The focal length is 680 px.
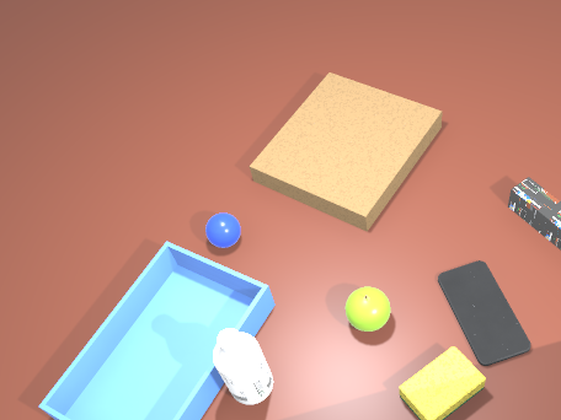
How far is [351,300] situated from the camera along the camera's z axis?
0.957 m

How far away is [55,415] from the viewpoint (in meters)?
0.918

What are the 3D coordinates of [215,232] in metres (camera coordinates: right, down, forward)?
(-0.102, 0.037, 1.077)

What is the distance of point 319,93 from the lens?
124.0cm

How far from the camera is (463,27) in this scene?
4.419 ft

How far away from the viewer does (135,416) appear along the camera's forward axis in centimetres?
95.6

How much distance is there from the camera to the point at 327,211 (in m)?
1.117

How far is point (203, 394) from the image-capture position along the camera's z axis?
923 mm

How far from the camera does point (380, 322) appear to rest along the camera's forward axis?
94.5cm

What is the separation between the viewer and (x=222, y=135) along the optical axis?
1275mm

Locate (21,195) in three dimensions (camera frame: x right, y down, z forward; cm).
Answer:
(-47.3, -2.4, 126.6)

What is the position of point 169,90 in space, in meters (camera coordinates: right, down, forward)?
(-0.220, -0.235, 1.376)
